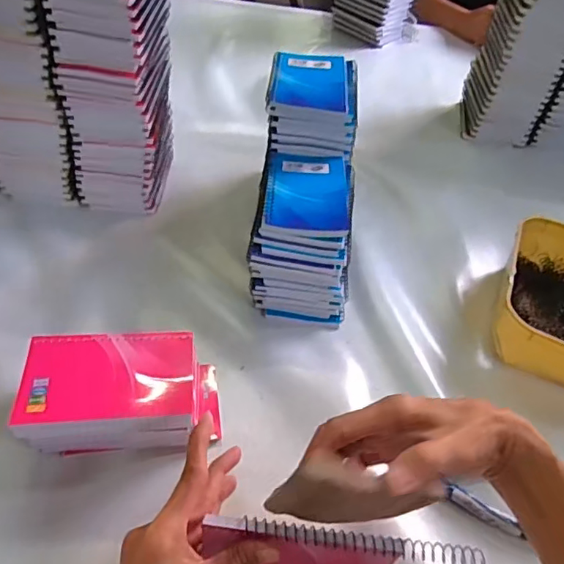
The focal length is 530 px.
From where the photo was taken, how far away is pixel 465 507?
437mm

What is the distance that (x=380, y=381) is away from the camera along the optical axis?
0.519 metres

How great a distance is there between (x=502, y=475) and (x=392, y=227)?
382 millimetres

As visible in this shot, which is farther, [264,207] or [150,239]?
[150,239]

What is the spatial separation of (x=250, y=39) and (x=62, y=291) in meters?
0.800

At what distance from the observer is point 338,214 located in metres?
0.516

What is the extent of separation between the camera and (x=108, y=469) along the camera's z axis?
0.433 meters

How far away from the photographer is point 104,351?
0.425 metres

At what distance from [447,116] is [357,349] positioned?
0.548 metres

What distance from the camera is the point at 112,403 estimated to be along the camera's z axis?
0.402 m

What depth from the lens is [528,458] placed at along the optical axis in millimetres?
337

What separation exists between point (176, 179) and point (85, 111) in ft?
0.650

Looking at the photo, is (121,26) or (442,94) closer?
(121,26)

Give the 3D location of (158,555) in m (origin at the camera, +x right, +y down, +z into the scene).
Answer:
(-0.073, 0.162, 0.313)

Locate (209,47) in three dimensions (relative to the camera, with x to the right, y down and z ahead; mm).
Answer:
(-147, -473, 1065)

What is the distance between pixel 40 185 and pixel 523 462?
60.1cm

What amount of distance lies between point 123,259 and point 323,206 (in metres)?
0.251

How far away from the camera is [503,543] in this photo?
0.420m

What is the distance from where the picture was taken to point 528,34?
0.752 m

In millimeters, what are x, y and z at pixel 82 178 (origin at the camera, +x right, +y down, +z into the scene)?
(-244, -127, 646)

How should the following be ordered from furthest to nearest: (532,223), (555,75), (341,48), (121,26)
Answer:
1. (341,48)
2. (555,75)
3. (532,223)
4. (121,26)

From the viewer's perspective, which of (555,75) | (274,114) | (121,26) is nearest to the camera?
(121,26)

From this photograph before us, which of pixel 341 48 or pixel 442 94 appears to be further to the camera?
pixel 341 48
